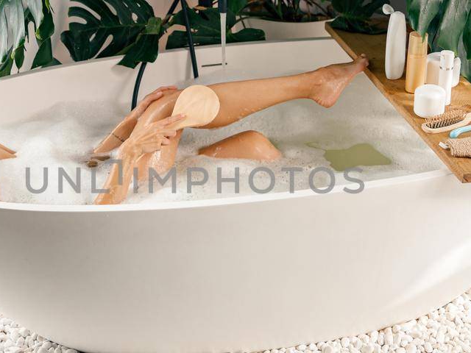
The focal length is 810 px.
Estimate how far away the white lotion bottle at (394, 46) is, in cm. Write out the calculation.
Endpoints: (392, 6), (395, 79)
Real span ≈ 21.7 cm
Apparent span = sqrt((395 - 392)^2 + (79 - 6)^2) = 73 px
Distance from the camera = focal length * real span / apparent span = 810 * 21.7 / 73 = 240.8 cm
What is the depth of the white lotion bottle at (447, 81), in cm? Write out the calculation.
Endpoints: (450, 50), (447, 105)
Real span ≈ 14.9 cm
Apparent span = sqrt((450 - 447)^2 + (105 - 50)^2) = 55 px
Distance from the camera = focal length * real span / apparent span = 810 * 14.9 / 55 = 219.4 cm
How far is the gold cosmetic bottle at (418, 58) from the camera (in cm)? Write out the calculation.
Endpoints: (416, 31), (410, 94)
Real span ≈ 17.9 cm
Apparent span = sqrt((416 - 410)^2 + (94 - 31)^2) = 63 px
Distance from the camera = focal length * real span / apparent span = 810 * 17.9 / 63 = 230.1 cm
